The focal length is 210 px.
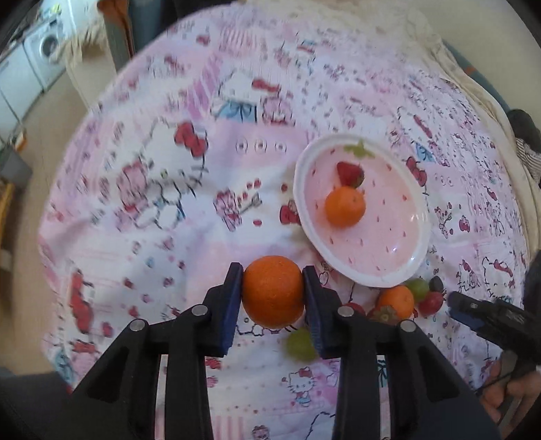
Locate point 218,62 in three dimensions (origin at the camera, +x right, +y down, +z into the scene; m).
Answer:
(-0.084, -0.251, 0.264)

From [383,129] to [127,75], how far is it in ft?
1.315

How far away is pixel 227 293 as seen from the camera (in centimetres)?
9.0

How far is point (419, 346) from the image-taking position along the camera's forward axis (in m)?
0.050

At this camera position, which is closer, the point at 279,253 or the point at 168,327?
the point at 168,327

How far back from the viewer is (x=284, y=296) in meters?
0.098

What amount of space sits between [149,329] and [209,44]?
1.329ft

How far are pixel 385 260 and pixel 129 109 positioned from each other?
0.364 m

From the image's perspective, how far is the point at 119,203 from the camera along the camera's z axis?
0.182m

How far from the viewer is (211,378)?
14.4 cm

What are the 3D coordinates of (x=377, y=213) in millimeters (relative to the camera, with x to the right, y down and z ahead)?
(137, -8, 249)

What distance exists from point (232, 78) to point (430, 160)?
1.181 feet

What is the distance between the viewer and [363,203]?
0.683 ft

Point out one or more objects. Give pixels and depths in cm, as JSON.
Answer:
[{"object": "orange", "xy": [273, 291], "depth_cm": 9.9}, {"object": "pink plate", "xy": [401, 272], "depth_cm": 20.3}, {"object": "strawberry", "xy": [350, 173], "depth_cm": 23.4}]

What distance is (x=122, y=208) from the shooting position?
0.595 ft

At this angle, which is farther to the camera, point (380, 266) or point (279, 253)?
point (380, 266)

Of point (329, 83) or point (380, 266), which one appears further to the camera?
point (329, 83)

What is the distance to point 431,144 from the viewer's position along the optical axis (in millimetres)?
306
